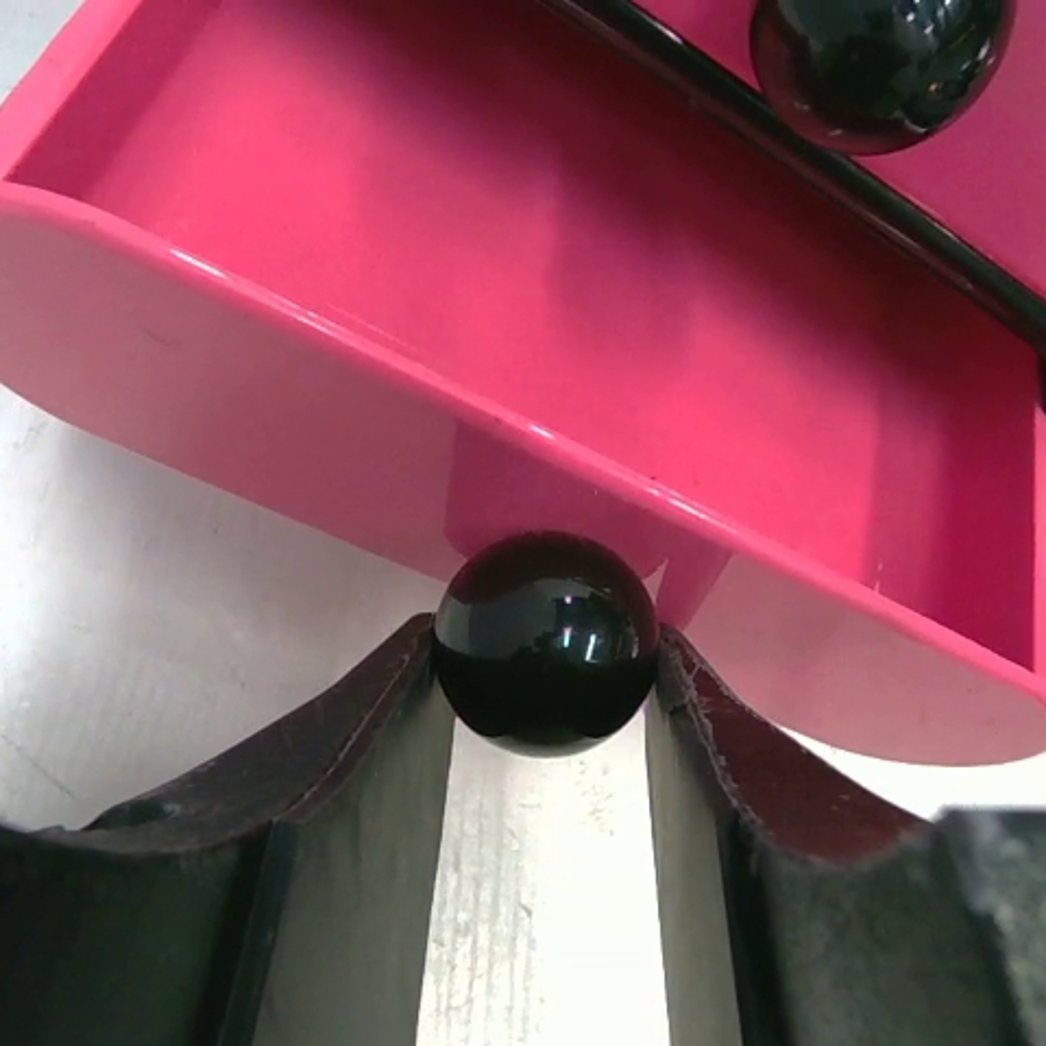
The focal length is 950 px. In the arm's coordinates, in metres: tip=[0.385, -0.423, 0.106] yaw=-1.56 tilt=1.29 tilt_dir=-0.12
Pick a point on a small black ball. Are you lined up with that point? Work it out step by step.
Small black ball: at (545, 626)
Spot straight below the gripper: (550, 641)
Gap right in the image ≈ -0.012 m
Gap up in the image ≈ -0.006 m
Image right, in the arm's axes = (cos(yaw), sin(yaw)) = (cos(-1.56), sin(-1.56)) = (0.011, -1.000)
Image up, in the arm's axes = (-sin(yaw), cos(yaw)) = (1.000, 0.011)
Move = gap right * image right + gap up * image up = -0.012 * (0.011, -1.000) + (-0.006) * (1.000, 0.011) = (-0.006, 0.012) m
Target = tip + move = (0.385, -0.423) + (-0.006, 0.012) = (0.379, -0.411) m
Length of the move = sqrt((-0.006)^2 + 0.012^2) = 0.013 m
Lined up (within 0.02 m)? 0.013 < 0.02, so yes
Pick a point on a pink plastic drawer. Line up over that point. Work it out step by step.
Pink plastic drawer: at (347, 245)
Spot straight below the gripper: (550, 641)
Gap right in the image ≈ -0.038 m
Gap up in the image ≈ 0.065 m
Image right, in the arm's axes = (cos(yaw), sin(yaw)) = (cos(-1.56), sin(-1.56)) = (0.011, -1.000)
Image up, in the arm's axes = (-sin(yaw), cos(yaw)) = (1.000, 0.011)
Move = gap right * image right + gap up * image up = -0.038 * (0.011, -1.000) + 0.065 * (1.000, 0.011) = (0.065, 0.039) m
Target = tip + move = (0.385, -0.423) + (0.065, 0.039) = (0.450, -0.384) m
Length of the move = sqrt(0.065^2 + 0.039^2) = 0.076 m
Lined up to begin with (within 0.02 m)? 0.076 >= 0.02, so no
